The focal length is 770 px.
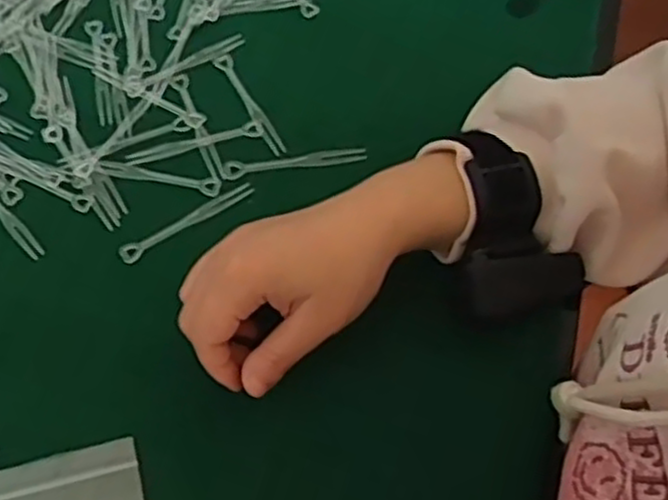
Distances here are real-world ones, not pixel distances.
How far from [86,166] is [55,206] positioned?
0.104 feet

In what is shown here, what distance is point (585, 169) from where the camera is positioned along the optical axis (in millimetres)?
385

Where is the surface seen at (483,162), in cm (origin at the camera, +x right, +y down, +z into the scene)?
(7.6, -4.5, 39.4)

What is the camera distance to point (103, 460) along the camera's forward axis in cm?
38.8

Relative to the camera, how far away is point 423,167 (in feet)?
1.324

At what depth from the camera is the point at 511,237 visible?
1.311 ft

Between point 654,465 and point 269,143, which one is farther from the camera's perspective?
point 269,143

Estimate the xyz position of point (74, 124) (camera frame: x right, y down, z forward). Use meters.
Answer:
(-0.165, -0.080, 0.482)

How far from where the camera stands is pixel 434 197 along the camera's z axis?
0.387m

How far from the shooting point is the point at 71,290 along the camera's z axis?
433mm

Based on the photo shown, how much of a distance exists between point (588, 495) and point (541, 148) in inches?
6.80

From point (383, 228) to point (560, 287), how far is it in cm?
10.4

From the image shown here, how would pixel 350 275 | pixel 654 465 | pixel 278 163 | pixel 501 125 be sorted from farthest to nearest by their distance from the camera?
1. pixel 278 163
2. pixel 501 125
3. pixel 350 275
4. pixel 654 465

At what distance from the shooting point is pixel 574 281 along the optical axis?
41.8cm

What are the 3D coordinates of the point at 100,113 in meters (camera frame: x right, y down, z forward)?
(-0.150, -0.088, 0.487)

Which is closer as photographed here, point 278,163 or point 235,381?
point 235,381

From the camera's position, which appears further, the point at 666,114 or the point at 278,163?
the point at 278,163

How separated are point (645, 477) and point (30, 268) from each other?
13.22 inches

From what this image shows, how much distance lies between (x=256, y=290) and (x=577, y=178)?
0.167 m

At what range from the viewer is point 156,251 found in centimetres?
44.6

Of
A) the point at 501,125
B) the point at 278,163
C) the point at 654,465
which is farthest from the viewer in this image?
the point at 278,163

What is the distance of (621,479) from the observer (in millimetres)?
333

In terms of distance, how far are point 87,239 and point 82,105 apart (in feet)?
0.323
